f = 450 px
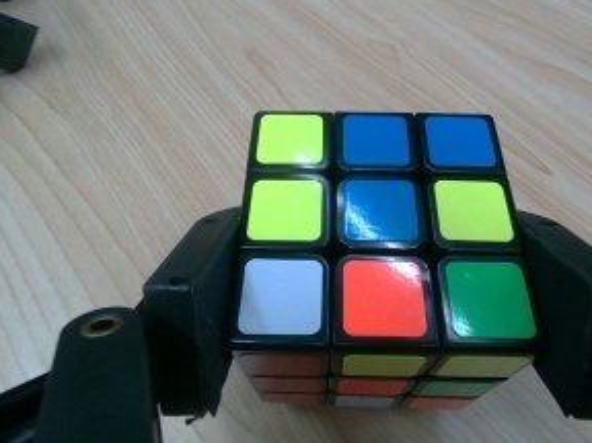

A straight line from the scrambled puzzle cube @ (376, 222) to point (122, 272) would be 0.113 m long.
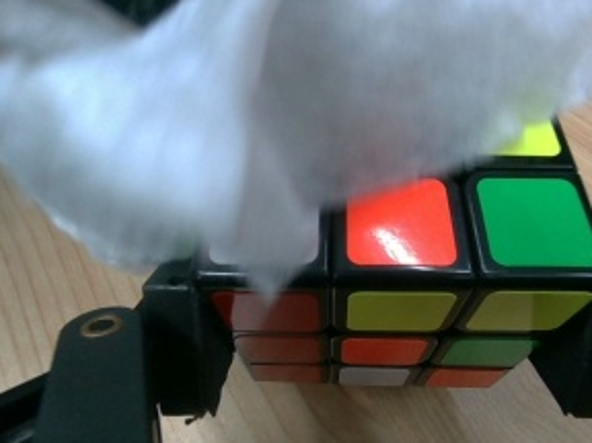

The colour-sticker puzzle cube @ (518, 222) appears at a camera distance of 0.055 m.
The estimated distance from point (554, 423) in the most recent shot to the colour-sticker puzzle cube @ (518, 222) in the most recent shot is 0.092 m.
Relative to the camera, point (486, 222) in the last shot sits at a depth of 0.056 m.
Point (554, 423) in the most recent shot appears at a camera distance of 0.116 m.
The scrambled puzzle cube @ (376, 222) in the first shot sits 0.078 m from the camera.
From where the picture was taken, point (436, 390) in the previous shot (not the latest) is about 0.087 m away.
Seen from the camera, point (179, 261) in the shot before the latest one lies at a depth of 0.070 m.
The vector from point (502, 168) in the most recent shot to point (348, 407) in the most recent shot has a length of 0.086 m.
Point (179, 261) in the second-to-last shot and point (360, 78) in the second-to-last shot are 0.170 m apart.
